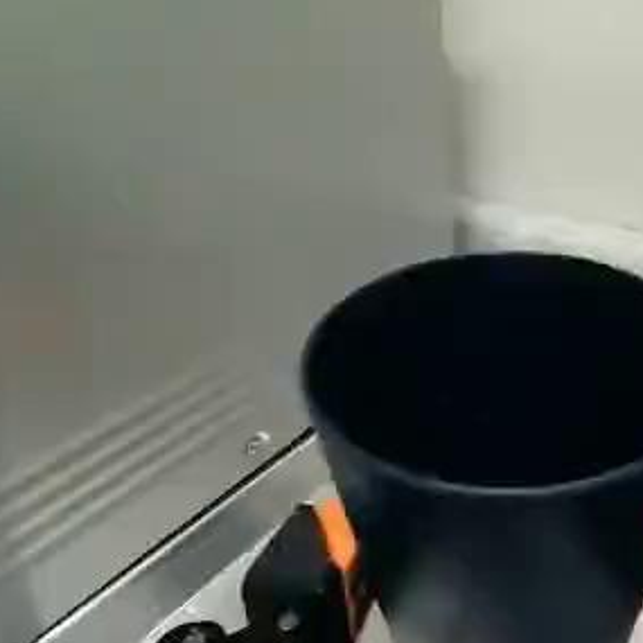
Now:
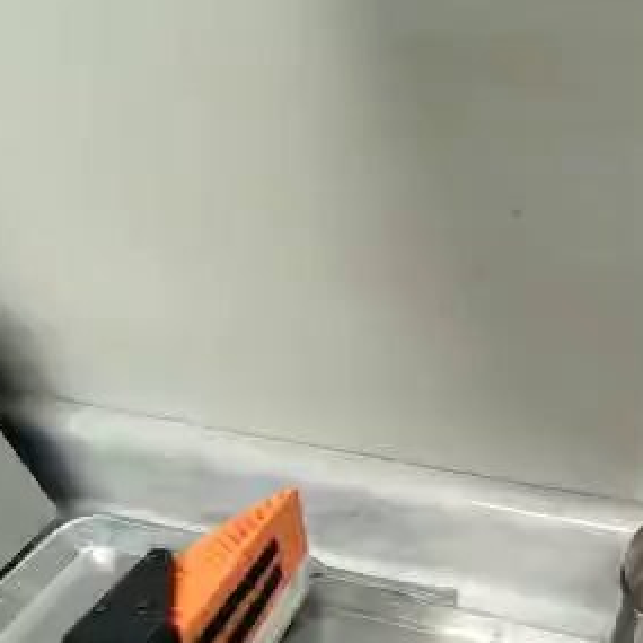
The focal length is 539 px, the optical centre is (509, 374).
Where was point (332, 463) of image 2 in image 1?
out of view
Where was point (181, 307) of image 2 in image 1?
out of view
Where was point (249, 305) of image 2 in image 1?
out of view
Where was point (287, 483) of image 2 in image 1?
out of view
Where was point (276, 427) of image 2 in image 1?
out of view
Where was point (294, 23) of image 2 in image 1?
out of view
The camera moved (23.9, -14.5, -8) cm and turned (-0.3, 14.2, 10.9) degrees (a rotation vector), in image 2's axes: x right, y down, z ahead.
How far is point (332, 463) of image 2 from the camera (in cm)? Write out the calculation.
Same point in image 1: out of view, so can't triangulate
Estimated depth ≈ 41.6 cm
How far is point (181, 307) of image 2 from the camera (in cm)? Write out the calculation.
Same point in image 1: out of view, so can't triangulate
Estimated depth ≈ 37.2 cm
